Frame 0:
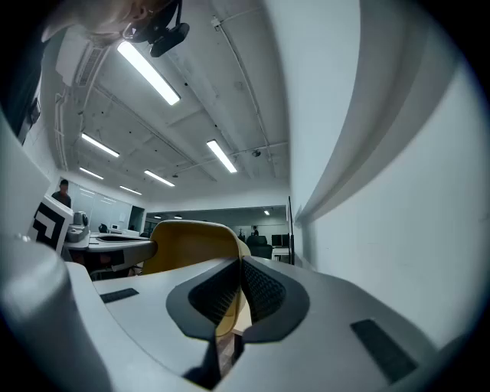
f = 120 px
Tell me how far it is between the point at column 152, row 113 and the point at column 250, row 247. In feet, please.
11.3 ft

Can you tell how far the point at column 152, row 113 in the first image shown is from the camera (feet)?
5.9 ft

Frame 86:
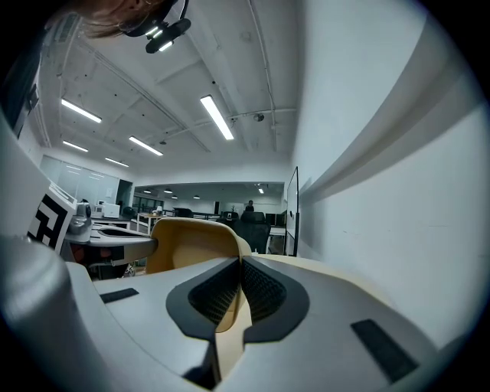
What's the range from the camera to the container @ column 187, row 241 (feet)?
0.5 ft

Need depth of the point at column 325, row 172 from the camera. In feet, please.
2.9 ft

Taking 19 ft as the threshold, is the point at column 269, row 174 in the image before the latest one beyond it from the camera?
no

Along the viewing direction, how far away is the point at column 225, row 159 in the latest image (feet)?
12.8 ft

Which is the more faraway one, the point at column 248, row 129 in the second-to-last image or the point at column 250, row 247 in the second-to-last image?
the point at column 248, row 129 in the second-to-last image

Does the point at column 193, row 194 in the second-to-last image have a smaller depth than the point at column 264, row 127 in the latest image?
no

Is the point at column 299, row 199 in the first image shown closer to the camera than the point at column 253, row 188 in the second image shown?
yes

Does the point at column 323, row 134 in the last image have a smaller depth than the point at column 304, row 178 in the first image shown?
yes

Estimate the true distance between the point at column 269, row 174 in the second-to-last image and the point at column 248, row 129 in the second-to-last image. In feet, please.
6.7 ft

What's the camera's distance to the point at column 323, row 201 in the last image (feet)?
4.1 ft

